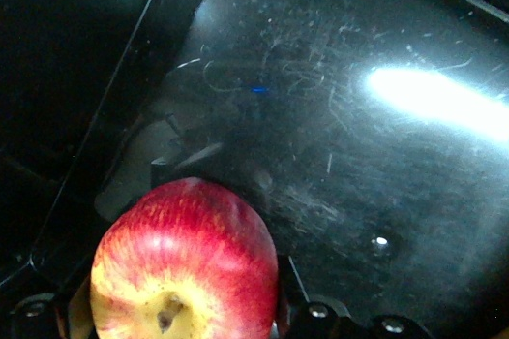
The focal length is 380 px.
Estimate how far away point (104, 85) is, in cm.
17.9
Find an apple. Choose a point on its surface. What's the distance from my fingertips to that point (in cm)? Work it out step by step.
Where the fingertips would meet: pixel (187, 286), depth: about 16.4 cm
Apple: pixel (183, 278), depth: about 12.6 cm
Ahead = object depth - fingertip depth = 12.6 - 16.4 = -3.8 cm
Right of the fingertips: about 0.1 cm
Down from the fingertips: about -1.7 cm
Total distance = sqrt(ahead^2 + right^2 + down^2) = sqrt((-3.8)^2 + 0.1^2 + (-1.7)^2) = 4.2 cm
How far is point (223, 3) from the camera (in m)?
0.167
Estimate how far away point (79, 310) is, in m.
0.129
